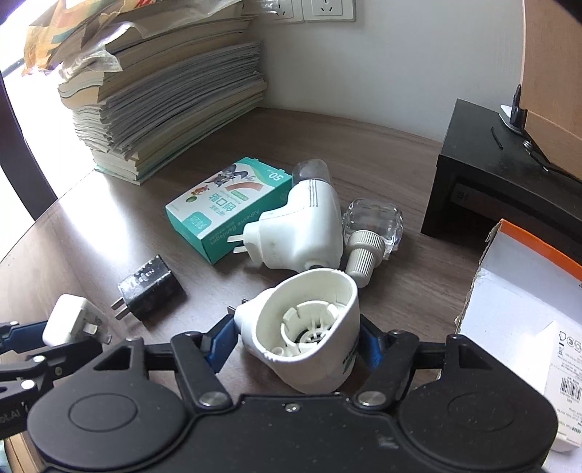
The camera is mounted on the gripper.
Distance of the point at (236, 390) from the lens (centimetres)? No need to be exact. 15 centimeters
Which of the two, the point at (194, 206) or the point at (363, 404), is further from the camera? the point at (194, 206)
what is distance of the point at (114, 285) to the camera
Report lengths in centimetres. No need to be exact. 21 centimeters
